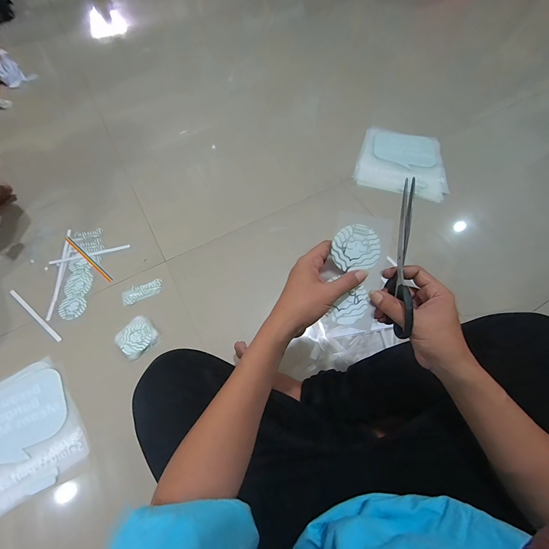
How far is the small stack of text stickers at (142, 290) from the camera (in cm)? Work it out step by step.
Edge pixels: (122, 300), (162, 283)
Real size parallel to the image plane ~ 11.7 cm
Size in the image = sqrt((162 - 122)**2 + (300 - 283)**2) = 43 px
Focal length ~ 270 px
Distance from the camera = focal length * real size / size in the image = 270 * 11.7 / 43 = 73.5 cm
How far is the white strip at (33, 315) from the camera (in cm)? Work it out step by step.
Edge pixels: (10, 290), (60, 341)
Real size parallel to the image plane ~ 18.5 cm
Size in the image = sqrt((60 - 10)**2 + (341 - 290)**2) = 71 px
Distance from the camera = focal length * real size / size in the image = 270 * 18.5 / 71 = 70.4 cm
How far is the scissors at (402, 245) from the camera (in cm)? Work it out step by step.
Edge pixels: (405, 178), (403, 339)
Real size parallel to the image plane ~ 21.5 cm
Size in the image = sqrt((405 - 403)**2 + (339 - 178)**2) = 161 px
Distance from the camera = focal length * real size / size in the image = 270 * 21.5 / 161 = 36.1 cm
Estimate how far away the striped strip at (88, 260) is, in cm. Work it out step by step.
Edge pixels: (65, 237), (111, 281)
Real size parallel to the image plane ~ 18.0 cm
Size in the image = sqrt((111 - 65)**2 + (281 - 237)**2) = 64 px
Distance from the camera = focal length * real size / size in the image = 270 * 18.0 / 64 = 75.9 cm
